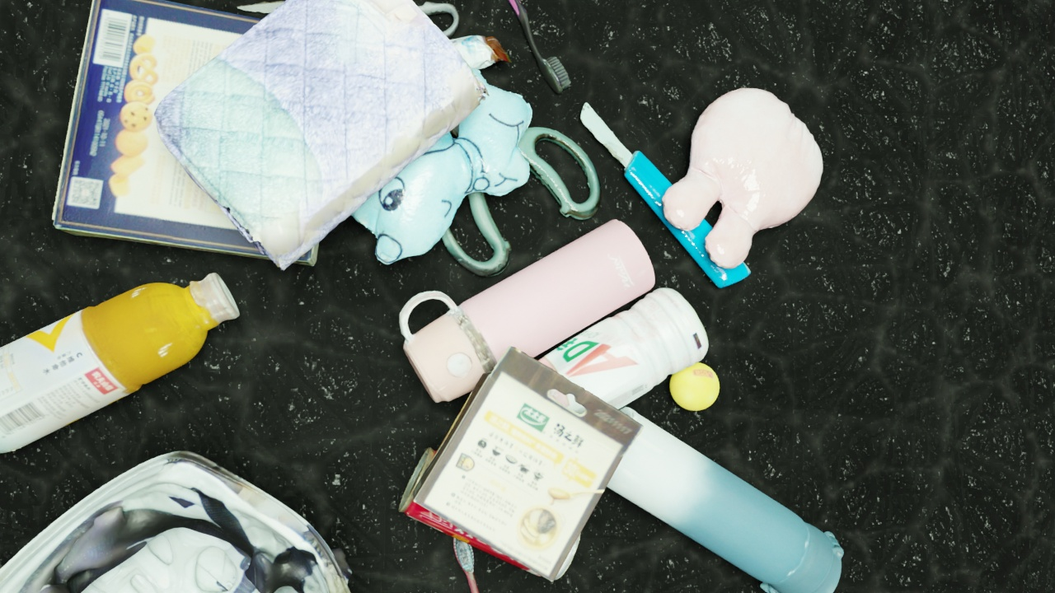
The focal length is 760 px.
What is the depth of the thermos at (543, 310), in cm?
59.3
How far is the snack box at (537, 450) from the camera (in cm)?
53.6
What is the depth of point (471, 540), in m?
0.555
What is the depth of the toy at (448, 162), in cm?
58.5
